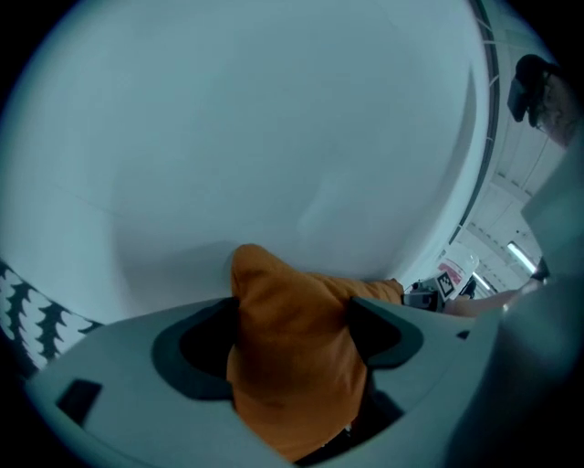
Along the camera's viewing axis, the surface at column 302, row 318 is 79 mm out.
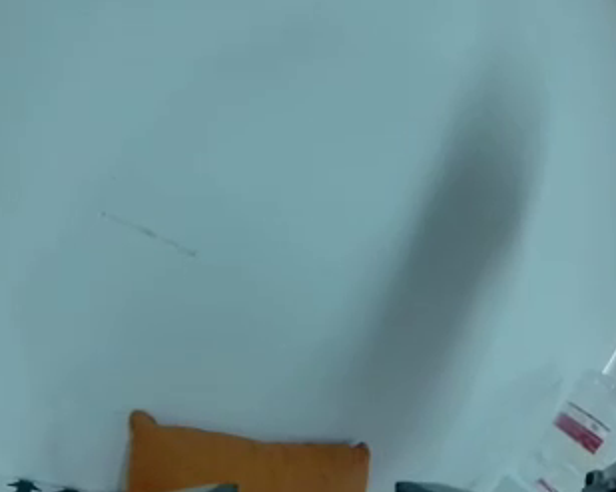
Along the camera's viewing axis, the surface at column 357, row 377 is 420 mm out.
